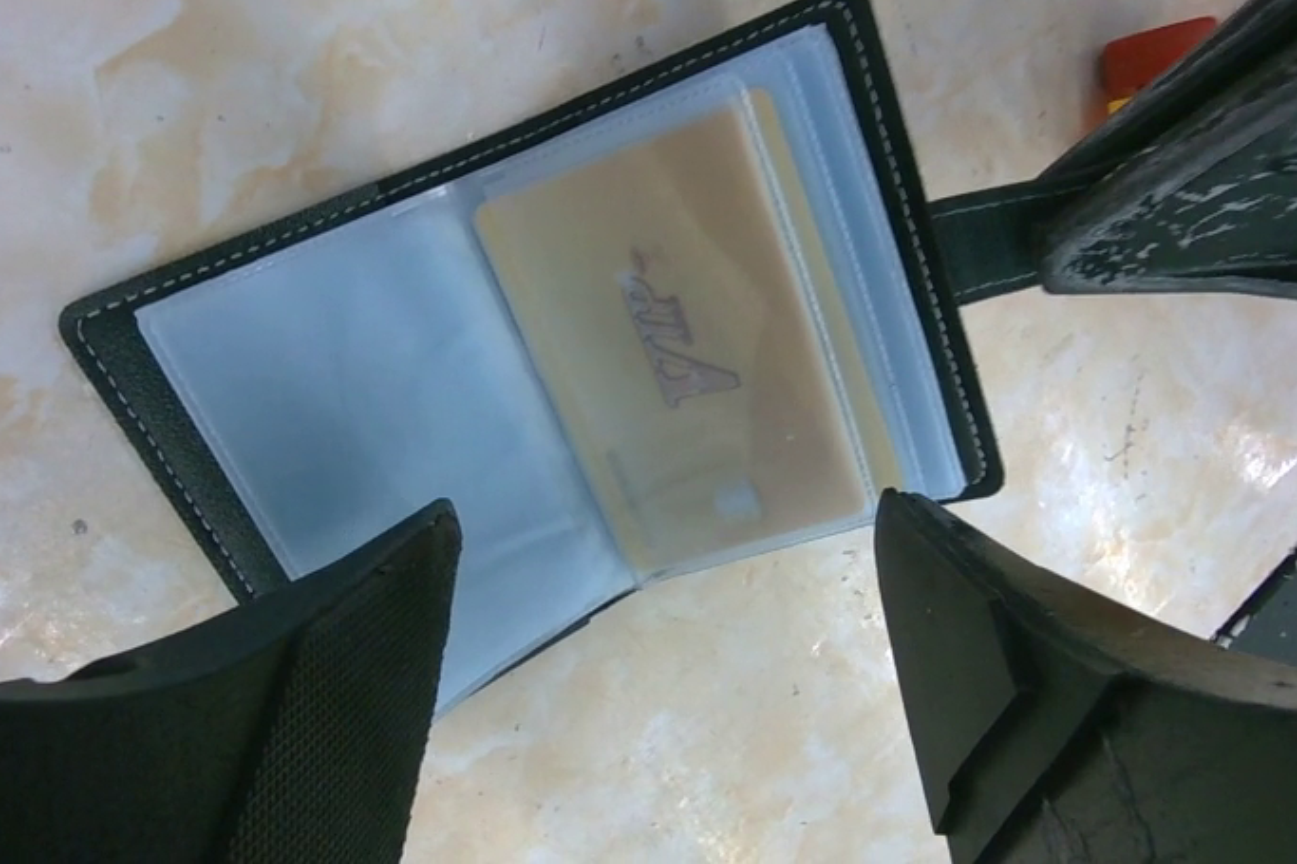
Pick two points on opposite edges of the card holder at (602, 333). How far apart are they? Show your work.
Actual size ≈ 14.5 cm
Edge pixels: (198, 536), (929, 231)
Apparent size = √((929 - 198)² + (536 - 231)²) = 792 px
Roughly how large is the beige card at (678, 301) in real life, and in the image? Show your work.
Actual size ≈ 8.4 cm
Edge pixels: (619, 153), (771, 536)
Apparent size = √((771 - 619)² + (536 - 153)²) = 412 px
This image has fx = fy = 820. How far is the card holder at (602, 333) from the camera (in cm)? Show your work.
Distance = focal length · actual size / apparent size = 820 · 14.5 / 792 = 15.0 cm
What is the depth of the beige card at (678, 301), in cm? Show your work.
Distance = focal length · actual size / apparent size = 820 · 8.4 / 412 = 16.7 cm
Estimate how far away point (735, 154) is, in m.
0.148
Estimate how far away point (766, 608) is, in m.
0.210
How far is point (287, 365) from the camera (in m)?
0.151
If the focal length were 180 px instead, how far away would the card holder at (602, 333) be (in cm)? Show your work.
Distance = focal length · actual size / apparent size = 180 · 14.5 / 792 = 3.3 cm
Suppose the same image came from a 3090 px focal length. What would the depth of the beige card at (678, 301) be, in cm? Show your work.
Distance = focal length · actual size / apparent size = 3090 · 8.4 / 412 = 63.0 cm
